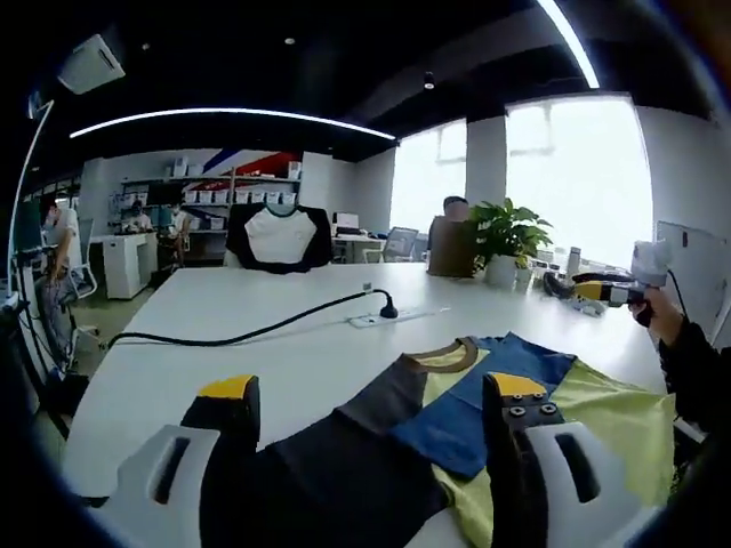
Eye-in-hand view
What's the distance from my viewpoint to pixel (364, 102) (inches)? About 113.4 inches.
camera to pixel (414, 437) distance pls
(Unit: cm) 17.5 centimetres, roughly.
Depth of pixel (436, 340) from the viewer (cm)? Maybe 39.4 centimetres.
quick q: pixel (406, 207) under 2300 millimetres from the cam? no
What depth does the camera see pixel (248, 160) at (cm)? Estimated at 424.4 centimetres.
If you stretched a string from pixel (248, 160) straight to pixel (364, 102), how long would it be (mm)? Close to 2919 millimetres.
